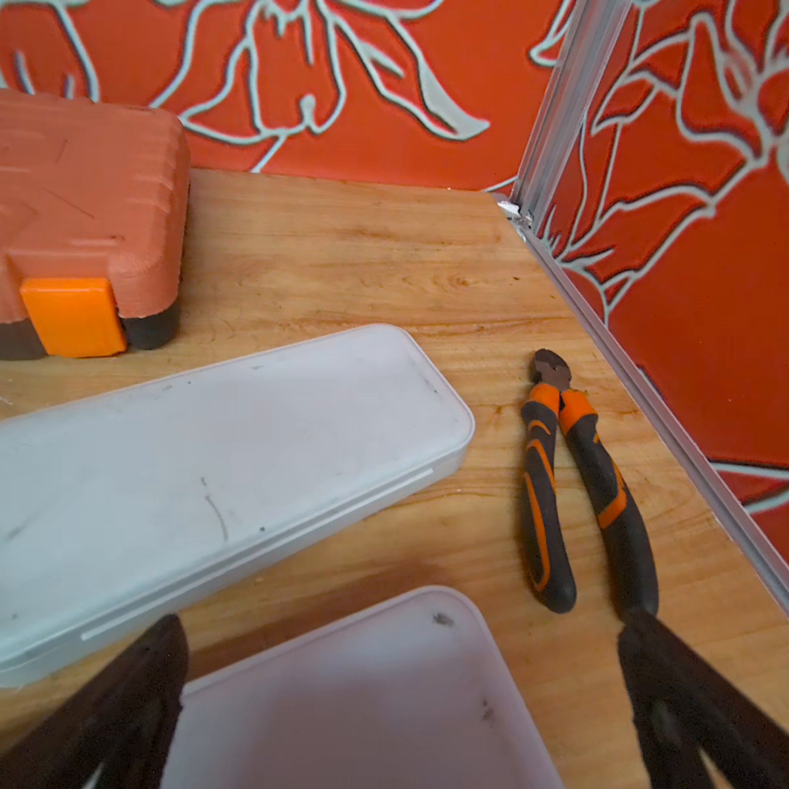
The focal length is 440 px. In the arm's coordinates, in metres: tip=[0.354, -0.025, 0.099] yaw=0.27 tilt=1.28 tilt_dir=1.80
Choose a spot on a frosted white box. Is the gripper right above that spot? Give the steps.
Frosted white box: pixel (369, 697)
Going straight down, the gripper lands at: (380, 711)
Error right in the image ≈ -0.004 m
Error up in the image ≈ 0.003 m
Image right, in the arm's axes = (cos(yaw), sin(yaw)) = (cos(0.27), sin(0.27)) = (0.964, 0.267)
Image up, in the arm's axes = (-sin(yaw), cos(yaw)) = (-0.267, 0.964)
Move = error right * image right + error up * image up = -0.004 * (0.964, 0.267) + 0.003 * (-0.267, 0.964) = (-0.005, 0.002) m
Target = tip + move = (0.354, -0.025) + (-0.005, 0.002) = (0.349, -0.023) m
Length of the move = sqrt((-0.005)^2 + 0.002^2) = 0.005 m
Lined up (within 0.02 m)? 0.005 < 0.02, so yes
